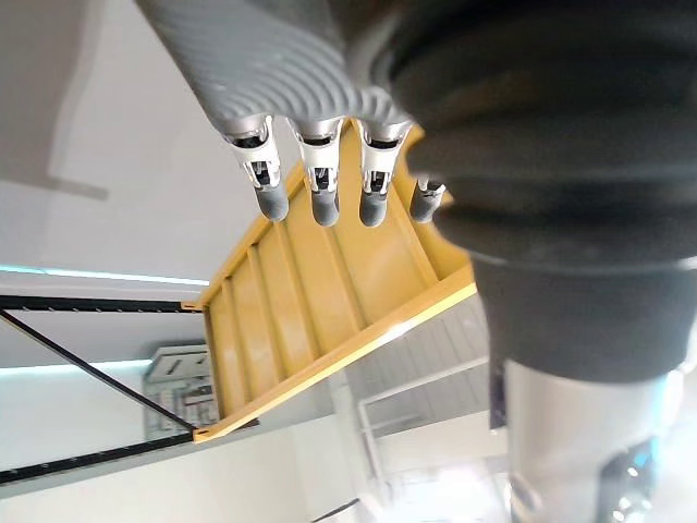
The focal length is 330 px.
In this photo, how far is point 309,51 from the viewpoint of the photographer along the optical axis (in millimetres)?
70

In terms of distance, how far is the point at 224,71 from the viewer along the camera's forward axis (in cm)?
7.7

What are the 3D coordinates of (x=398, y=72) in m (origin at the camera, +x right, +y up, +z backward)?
(0.008, 0.038, -0.063)

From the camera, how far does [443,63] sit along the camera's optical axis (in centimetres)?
5.4

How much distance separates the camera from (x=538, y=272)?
4.9 cm

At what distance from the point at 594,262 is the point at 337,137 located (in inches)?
4.42

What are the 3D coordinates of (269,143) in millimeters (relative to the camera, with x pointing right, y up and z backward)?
(-33, 48, -123)

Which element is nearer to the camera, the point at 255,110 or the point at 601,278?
the point at 601,278

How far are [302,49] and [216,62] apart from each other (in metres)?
0.021

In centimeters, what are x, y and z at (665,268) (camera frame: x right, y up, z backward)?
(3.9, 0.0, -4.2)

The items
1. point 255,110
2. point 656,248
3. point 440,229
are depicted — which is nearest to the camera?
point 656,248

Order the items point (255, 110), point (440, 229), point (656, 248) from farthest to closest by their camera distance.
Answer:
point (255, 110) > point (440, 229) > point (656, 248)

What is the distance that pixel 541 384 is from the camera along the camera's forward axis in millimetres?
53

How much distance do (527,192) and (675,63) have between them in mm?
24

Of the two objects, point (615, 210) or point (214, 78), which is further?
point (214, 78)

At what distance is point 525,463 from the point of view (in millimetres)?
60

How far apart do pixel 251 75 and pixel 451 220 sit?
58 millimetres

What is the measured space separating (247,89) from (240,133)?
0.027 metres

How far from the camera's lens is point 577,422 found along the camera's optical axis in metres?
0.051

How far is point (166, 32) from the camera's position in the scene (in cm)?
6.9

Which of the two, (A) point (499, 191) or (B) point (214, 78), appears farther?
(B) point (214, 78)

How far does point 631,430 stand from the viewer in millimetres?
49
